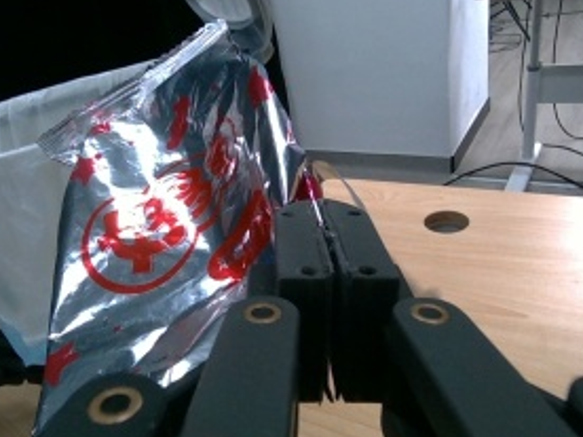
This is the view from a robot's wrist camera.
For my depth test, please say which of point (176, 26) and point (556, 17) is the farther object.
Point (556, 17).
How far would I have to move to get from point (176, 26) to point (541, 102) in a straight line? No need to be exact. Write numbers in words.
One hundred thirty-nine centimetres.
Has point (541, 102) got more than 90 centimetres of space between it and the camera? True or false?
True.
